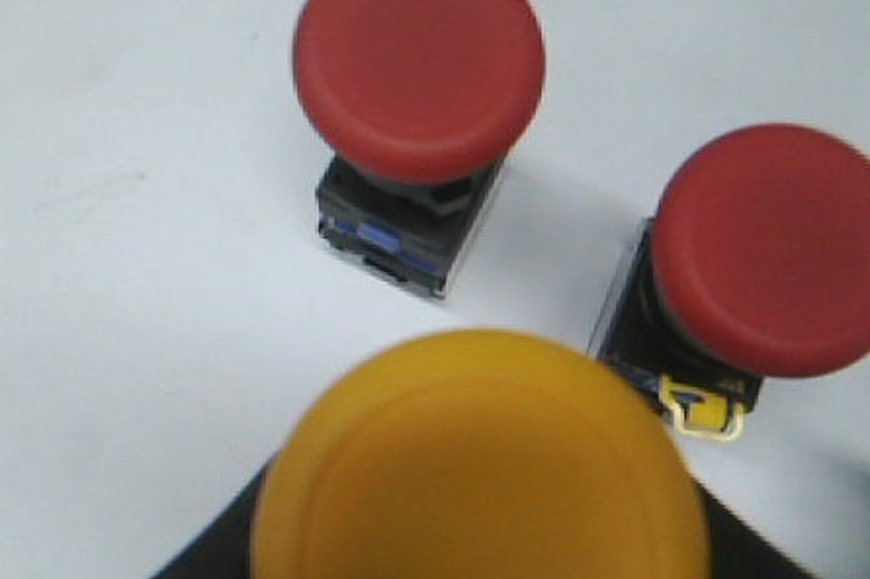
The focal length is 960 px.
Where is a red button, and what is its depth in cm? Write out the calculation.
Pixel: (421, 47)
Edge pixels: (294, 62), (542, 62)
Span in the image = 542 - 294 = 248 px
Actual span ≈ 3.8 cm
Distance = focal length · actual span / span in the image = 960 · 3.8 / 248 = 14.7 cm
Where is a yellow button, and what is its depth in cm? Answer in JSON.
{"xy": [481, 556], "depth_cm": 8.6}
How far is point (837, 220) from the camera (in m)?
0.141
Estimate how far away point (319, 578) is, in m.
0.086
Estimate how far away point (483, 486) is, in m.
0.088
